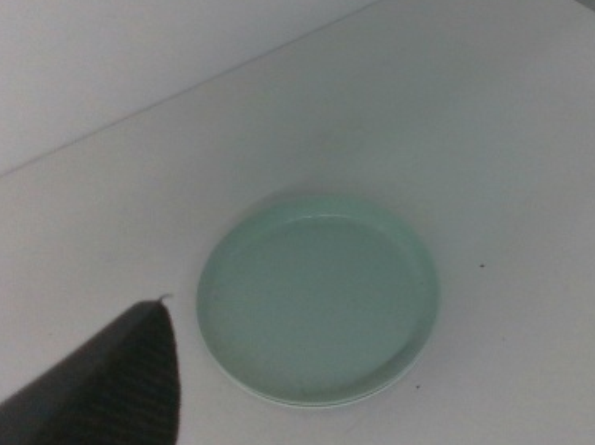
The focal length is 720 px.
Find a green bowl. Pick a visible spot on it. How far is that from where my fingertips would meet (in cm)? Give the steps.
Where the fingertips would meet: at (402, 340), depth ≈ 11.9 cm
Green bowl: at (317, 304), depth ≈ 57.4 cm
Forward = object depth − fingertip depth = 57.4 − 11.9 = 45.5 cm
Right of the fingertips ≈ -5.4 cm
Down from the fingertips ≈ 8.1 cm
Straight-line distance = √(forward² + right² + down²) = √(45.5² + (-5.4)² + 8.1²) = 46.5 cm
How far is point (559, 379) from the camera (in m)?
0.54
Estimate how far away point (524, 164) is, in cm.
68.0
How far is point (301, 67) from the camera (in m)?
0.77
